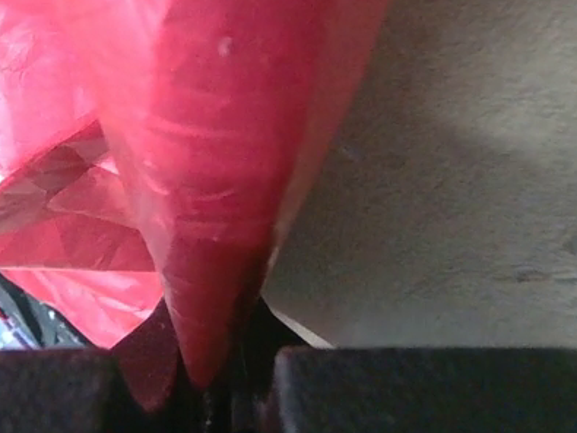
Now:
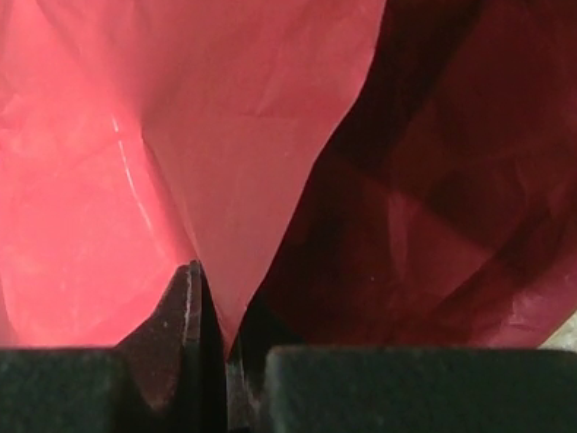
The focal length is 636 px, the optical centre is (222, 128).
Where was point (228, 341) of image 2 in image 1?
on the gripper
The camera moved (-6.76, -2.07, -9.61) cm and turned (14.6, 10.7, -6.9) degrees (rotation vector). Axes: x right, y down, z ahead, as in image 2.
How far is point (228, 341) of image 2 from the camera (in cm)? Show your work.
Match in image 1: it moves with the camera, so can't triangulate
Depth by eye ≈ 9.1 cm
